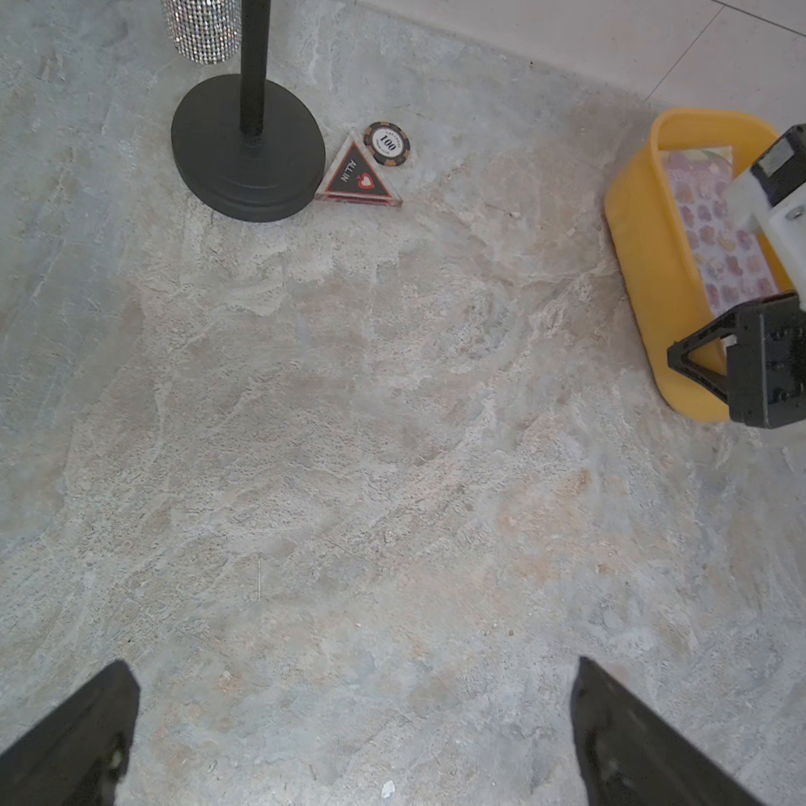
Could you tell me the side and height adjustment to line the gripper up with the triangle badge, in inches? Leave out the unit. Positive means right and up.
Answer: [-0.2, 3.3]
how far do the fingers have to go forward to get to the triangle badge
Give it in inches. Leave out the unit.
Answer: 12.8
